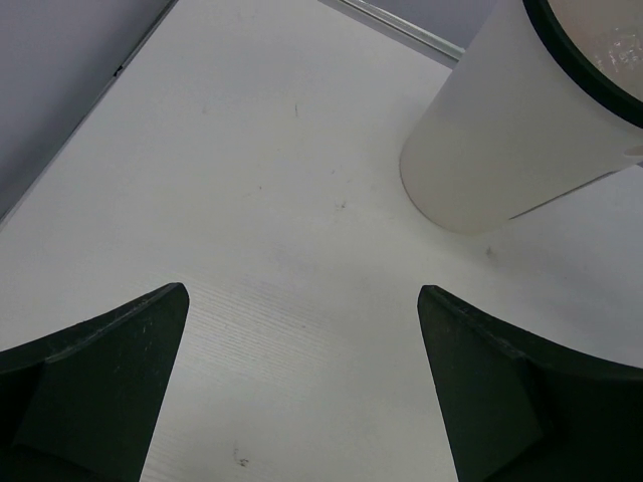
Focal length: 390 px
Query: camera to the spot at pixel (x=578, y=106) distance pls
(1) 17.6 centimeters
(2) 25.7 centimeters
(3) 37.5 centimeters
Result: 2
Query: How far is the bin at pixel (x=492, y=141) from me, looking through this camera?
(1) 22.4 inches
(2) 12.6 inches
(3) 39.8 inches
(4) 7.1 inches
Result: 2
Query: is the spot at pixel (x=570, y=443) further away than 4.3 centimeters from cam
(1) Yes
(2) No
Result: 1
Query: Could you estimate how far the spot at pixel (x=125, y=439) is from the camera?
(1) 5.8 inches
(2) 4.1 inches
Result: 2
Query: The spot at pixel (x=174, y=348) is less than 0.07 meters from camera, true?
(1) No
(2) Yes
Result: 1
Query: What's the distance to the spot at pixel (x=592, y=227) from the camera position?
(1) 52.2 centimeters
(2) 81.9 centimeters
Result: 1
